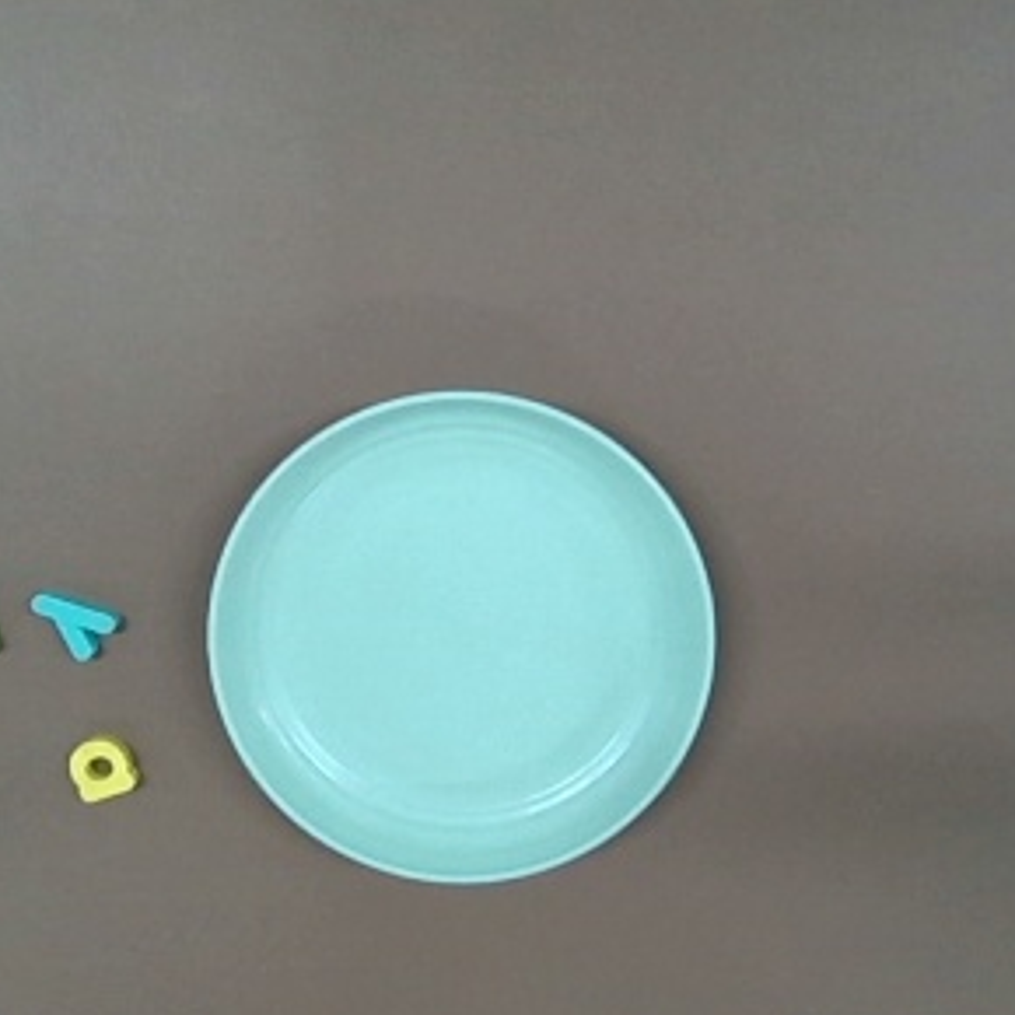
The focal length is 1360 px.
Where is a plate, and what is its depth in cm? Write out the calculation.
Position in the image: (463, 607)
Endpoints: (208, 637), (712, 637)
Span in pixels = 712 - 208 = 504 px
Physical span ≈ 19.8 cm
Depth = focal length * physical span / span in pixels = 1360 * 19.8 / 504 = 53.4 cm
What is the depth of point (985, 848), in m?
0.568
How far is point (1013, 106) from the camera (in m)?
0.511
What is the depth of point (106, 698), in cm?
56.5
